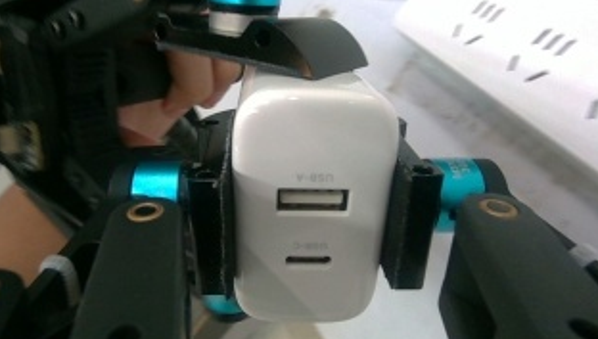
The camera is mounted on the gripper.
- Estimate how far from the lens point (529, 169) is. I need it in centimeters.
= 19.6
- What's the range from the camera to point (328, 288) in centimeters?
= 8.8
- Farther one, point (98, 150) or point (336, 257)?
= point (98, 150)
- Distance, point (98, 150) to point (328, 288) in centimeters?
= 8.9
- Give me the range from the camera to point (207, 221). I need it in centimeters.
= 7.8
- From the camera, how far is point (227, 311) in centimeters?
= 11.1
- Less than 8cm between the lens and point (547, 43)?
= no
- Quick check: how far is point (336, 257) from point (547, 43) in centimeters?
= 15.3
